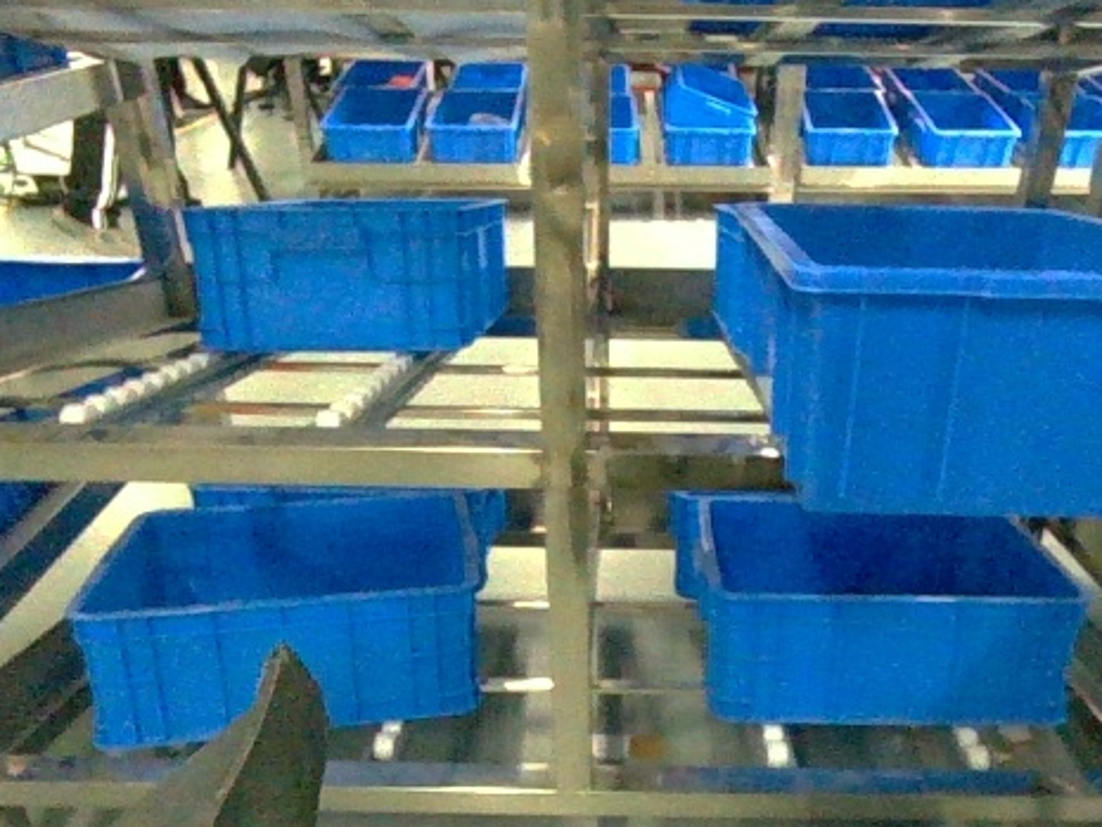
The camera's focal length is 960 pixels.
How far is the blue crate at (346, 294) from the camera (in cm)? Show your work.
True size ≈ 16.4 cm
Endpoints: (345, 202), (347, 349)
Size in pixels = √((347 - 345)² + (349 - 202)²) = 147 px
Depth = focal length × true size / size in pixels = 960 × 16.4 / 147 = 107.1 cm
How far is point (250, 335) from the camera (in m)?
1.10
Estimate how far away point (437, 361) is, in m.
1.18
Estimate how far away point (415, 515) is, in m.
1.33
